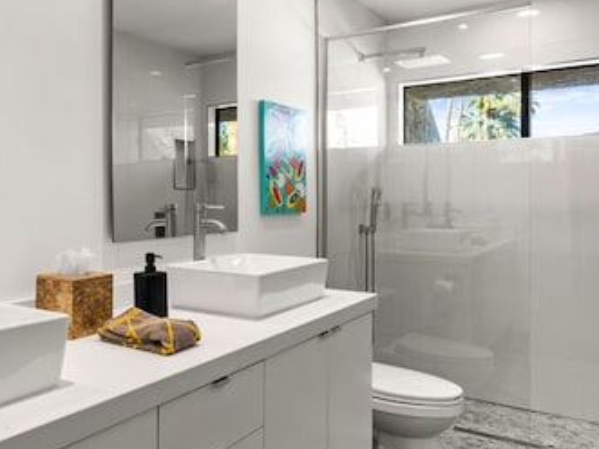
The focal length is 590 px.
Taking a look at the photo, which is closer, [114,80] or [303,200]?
[114,80]

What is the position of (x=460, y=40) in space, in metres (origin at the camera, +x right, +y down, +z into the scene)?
(0.72, -0.84, 2.78)

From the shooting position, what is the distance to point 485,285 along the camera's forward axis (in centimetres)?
302

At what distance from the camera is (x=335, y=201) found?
3159 millimetres

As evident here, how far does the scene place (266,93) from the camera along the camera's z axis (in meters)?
2.66

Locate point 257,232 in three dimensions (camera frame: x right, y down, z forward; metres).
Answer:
(-0.20, 0.03, 2.64)

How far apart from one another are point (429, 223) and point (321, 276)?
3.53 feet

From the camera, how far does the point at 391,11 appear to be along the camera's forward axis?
377 cm

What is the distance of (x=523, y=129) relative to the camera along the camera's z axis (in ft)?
10.8

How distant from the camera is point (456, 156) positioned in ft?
9.76

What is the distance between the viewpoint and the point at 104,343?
143cm

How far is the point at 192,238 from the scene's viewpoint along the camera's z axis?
219 centimetres

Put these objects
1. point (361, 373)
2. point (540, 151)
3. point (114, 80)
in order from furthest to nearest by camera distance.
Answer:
point (540, 151) > point (361, 373) > point (114, 80)

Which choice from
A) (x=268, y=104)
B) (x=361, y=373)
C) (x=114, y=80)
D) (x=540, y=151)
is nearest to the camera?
(x=114, y=80)

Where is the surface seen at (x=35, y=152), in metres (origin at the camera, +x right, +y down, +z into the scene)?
(-0.74, -0.20, 1.54)

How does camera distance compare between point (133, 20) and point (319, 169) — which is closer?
point (133, 20)

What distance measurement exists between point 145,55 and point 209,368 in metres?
1.12

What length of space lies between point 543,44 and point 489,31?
2.72 ft

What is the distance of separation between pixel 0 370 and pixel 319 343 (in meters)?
1.05

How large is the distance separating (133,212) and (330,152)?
1.51 metres

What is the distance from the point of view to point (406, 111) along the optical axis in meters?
2.97

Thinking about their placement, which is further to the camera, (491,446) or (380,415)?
(491,446)

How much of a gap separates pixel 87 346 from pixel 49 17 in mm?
930
